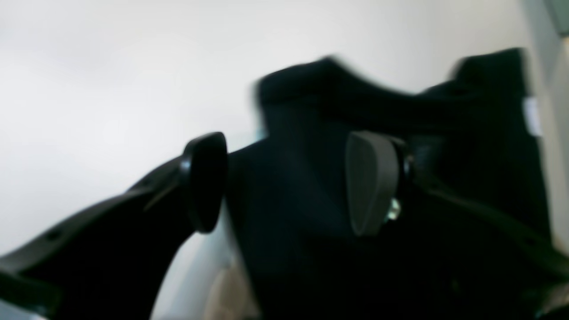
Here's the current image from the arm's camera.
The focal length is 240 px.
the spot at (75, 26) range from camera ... 13 centimetres
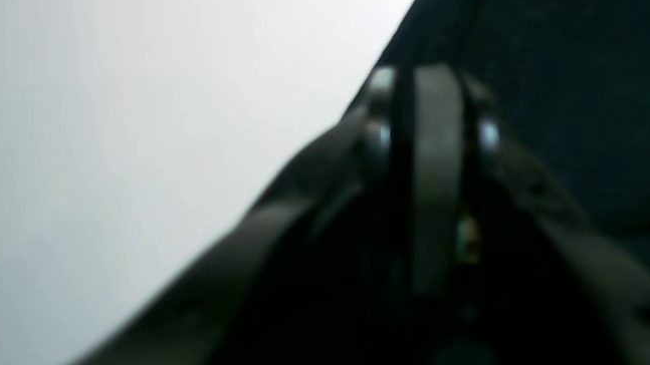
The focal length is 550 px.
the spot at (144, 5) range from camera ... 16 centimetres
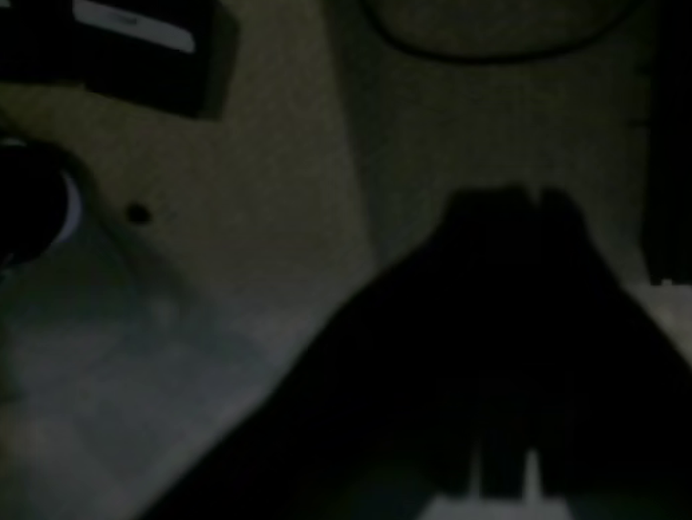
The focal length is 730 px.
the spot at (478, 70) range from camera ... 63 centimetres
